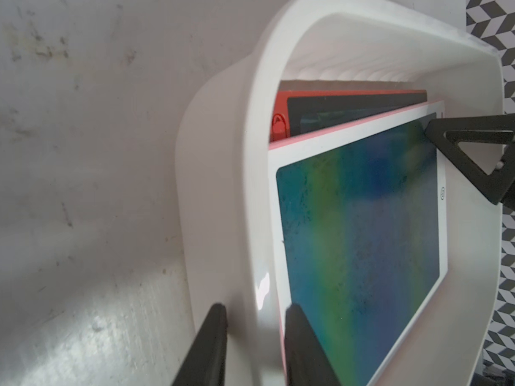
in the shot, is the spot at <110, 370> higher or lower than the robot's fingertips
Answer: lower
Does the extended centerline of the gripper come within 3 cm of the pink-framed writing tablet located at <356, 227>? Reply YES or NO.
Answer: NO
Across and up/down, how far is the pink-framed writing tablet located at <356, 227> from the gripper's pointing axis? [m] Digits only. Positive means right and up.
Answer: [0.07, -0.02]
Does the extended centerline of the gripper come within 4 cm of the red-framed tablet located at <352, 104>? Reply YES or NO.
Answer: NO
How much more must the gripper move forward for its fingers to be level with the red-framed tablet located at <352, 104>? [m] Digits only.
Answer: 0.10
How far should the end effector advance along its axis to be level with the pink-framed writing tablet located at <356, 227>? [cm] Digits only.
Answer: 7
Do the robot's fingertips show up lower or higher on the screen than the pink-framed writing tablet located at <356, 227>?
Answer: lower
